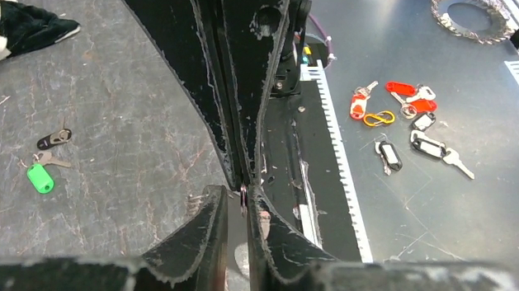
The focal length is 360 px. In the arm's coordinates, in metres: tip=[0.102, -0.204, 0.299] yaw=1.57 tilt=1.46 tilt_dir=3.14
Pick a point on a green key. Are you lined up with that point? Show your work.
Green key: at (37, 172)
Spot straight below the gripper: (236, 193)
Offset right in the image ≈ -0.261 m
Offset up in the image ≈ 0.166 m
Image right, in the arm's axes = (cos(yaw), sin(yaw)) = (cos(1.57), sin(1.57)) = (0.001, 1.000)
Image up, in the arm's axes = (-sin(yaw), cos(yaw)) = (-1.000, 0.001)
Move = offset right · image right + offset up · image up = -0.261 · (0.001, 1.000) + 0.166 · (-1.000, 0.001) = (-0.166, -0.261) m
Goal = tip + move = (0.102, -0.204) + (-0.166, -0.261) = (-0.064, -0.465) m
Length of the move = √((-0.166)² + (-0.261)²) = 0.309 m
Lined up (within 0.02 m)? 0.309 ≥ 0.02, so no
